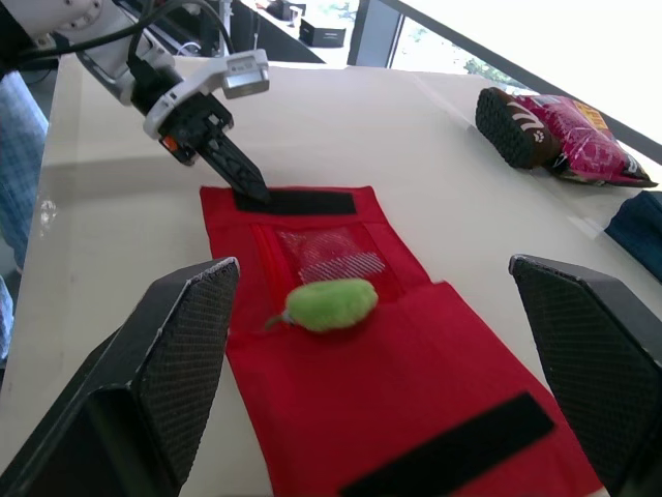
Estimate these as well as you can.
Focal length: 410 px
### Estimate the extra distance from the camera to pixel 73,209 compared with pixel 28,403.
about 0.119 m

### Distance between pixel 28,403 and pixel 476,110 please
about 0.667 m

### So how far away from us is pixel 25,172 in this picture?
about 0.818 m

